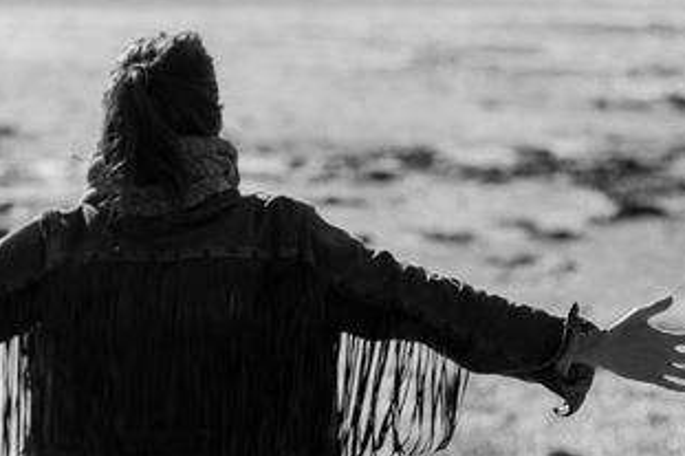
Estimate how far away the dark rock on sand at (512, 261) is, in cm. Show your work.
Edge pixels: (488, 263), (537, 257)
Actual size ≈ 21.2 cm
Size in pixels = √((537 - 488)² + (263 - 257)²) = 49 px
Focal length ≈ 1730 px
Distance = focal length · actual size / size in pixels = 1730 · 21.2 / 49 = 748.5 cm
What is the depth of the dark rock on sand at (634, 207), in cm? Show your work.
Edge pixels: (599, 219), (670, 214)
Actual size ≈ 34.5 cm
Size in pixels = √((670 - 599)² + (219 - 214)²) = 71 px
Distance = focal length · actual size / size in pixels = 1730 · 34.5 / 71 = 840.6 cm
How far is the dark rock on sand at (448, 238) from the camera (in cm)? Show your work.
Edge pixels: (423, 237), (474, 237)
Actual size ≈ 23.0 cm
Size in pixels = 474 - 423 = 51 px
Distance = focal length · actual size / size in pixels = 1730 · 23.0 / 51 = 780.2 cm
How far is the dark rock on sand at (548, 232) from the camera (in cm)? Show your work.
Edge pixels: (504, 222), (578, 239)
Actual size ≈ 34.7 cm
Size in pixels = √((578 - 504)² + (239 - 222)²) = 76 px
Distance = focal length · actual size / size in pixels = 1730 · 34.7 / 76 = 789.9 cm
